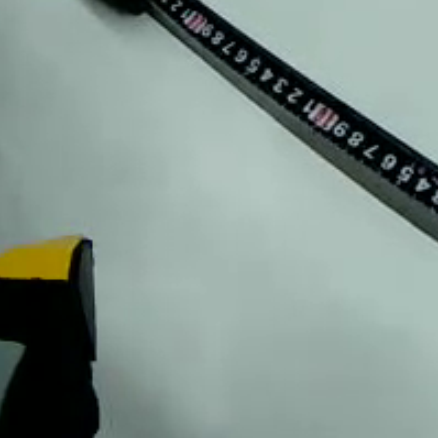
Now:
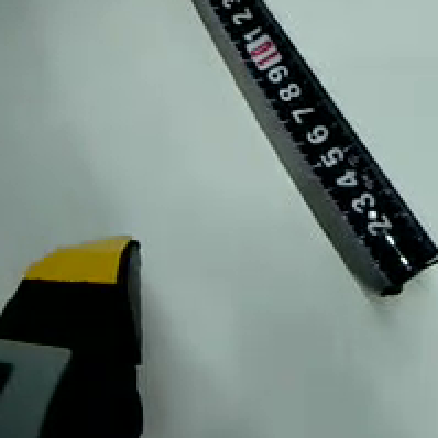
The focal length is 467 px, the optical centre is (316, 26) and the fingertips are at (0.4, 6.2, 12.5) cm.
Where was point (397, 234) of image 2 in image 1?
out of view
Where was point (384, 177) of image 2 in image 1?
out of view
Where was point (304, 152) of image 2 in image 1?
[387, 178]
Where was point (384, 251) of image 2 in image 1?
out of view
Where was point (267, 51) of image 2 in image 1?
[326, 115]
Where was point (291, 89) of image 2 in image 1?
[356, 136]
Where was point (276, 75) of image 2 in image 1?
[340, 131]
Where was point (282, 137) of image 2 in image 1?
[366, 174]
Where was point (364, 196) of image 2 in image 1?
out of view
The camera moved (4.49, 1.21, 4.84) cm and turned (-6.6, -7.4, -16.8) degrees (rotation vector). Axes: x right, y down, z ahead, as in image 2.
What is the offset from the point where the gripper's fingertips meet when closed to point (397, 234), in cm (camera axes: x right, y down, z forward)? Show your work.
Same point in image 1: out of view, so can't triangulate
Depth by eye ≈ 14.6 cm
Right of the camera ≈ 2.8 cm
Down from the camera ≈ 7.1 cm
Offset = (right, down, depth) - fingertips = (2.8, 7.1, 14.6) - (0.4, 6.2, 12.5) = (2.4, 0.9, 2.1) cm
Is that point where the fingertips would close? no
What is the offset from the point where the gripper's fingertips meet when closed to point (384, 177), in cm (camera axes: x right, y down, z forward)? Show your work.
Same point in image 1: out of view, so can't triangulate
Depth by eye ≈ 15.6 cm
Right of the camera ≈ 2.4 cm
Down from the camera ≈ 5.3 cm
Offset = (right, down, depth) - fingertips = (2.4, 5.3, 15.6) - (0.4, 6.2, 12.5) = (2.0, -0.9, 3.1) cm
Is that point where the fingertips would close? no
